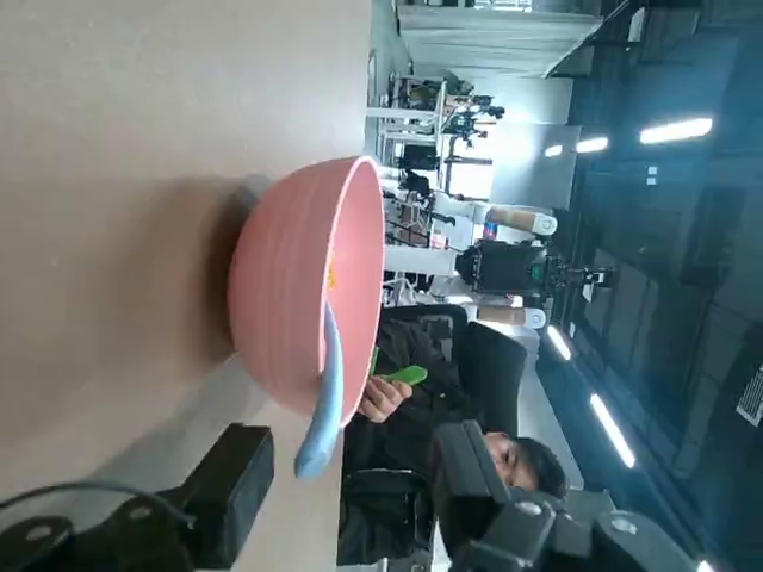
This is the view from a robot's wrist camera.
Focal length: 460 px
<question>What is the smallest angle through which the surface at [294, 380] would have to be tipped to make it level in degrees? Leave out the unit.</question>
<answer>75</answer>
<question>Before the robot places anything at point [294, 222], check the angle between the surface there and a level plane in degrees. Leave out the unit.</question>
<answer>68</answer>
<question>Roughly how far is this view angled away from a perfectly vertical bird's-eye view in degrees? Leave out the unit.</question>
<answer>83</answer>
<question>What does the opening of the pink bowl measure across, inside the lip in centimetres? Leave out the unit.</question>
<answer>13</answer>
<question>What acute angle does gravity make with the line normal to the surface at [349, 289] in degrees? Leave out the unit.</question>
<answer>73</answer>
